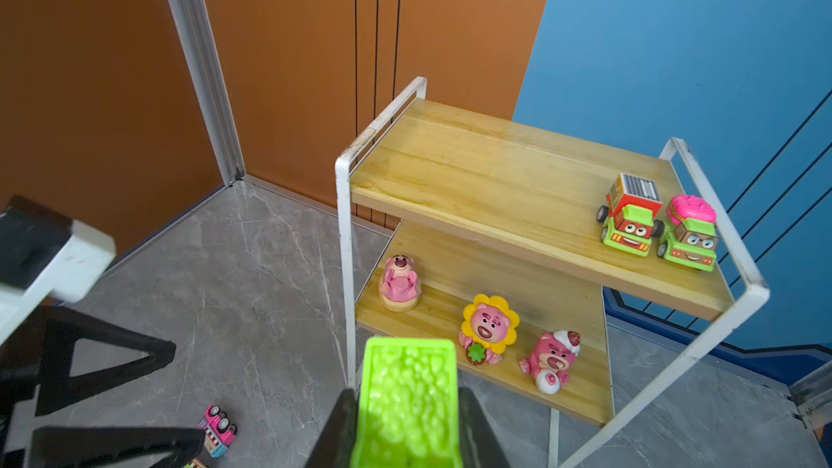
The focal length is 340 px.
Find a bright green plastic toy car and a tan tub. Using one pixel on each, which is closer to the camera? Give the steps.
Bright green plastic toy car: pixel (409, 447), depth ≈ 7.7 cm
Tan tub: pixel (399, 285), depth ≈ 38.6 cm
Compare the depths: 7.7 < 38.6
Closer: bright green plastic toy car
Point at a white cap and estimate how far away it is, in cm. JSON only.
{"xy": [566, 339], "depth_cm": 32.3}
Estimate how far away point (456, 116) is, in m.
0.393
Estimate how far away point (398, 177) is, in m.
0.295
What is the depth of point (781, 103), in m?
0.393
